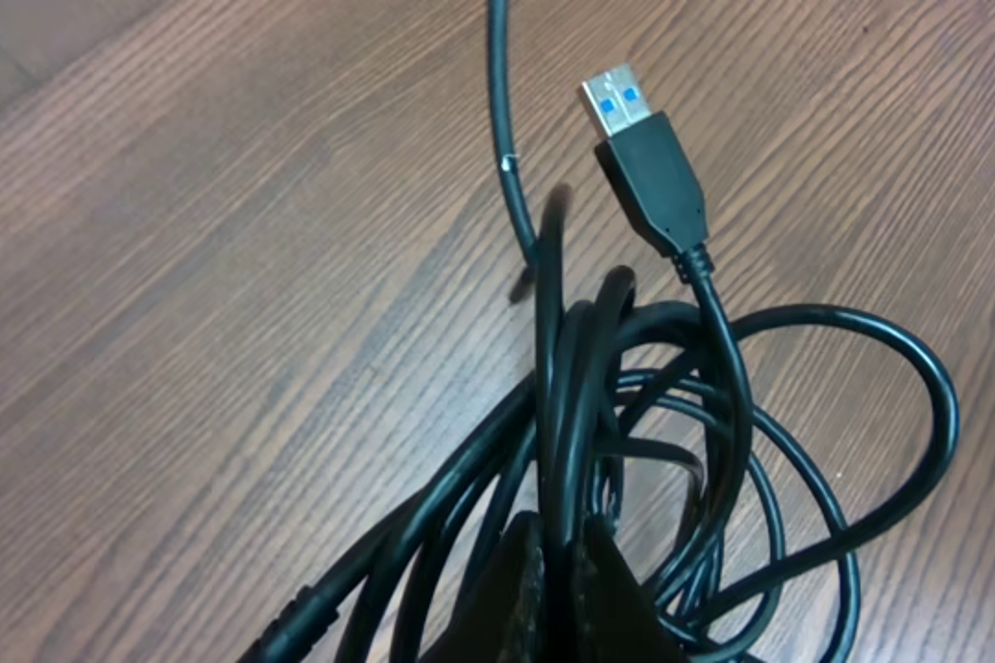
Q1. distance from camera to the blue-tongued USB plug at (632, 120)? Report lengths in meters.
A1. 0.121 m

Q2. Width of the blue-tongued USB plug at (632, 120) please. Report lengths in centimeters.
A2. 1.6 cm

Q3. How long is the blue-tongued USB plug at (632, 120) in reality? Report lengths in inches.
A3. 1.6 in

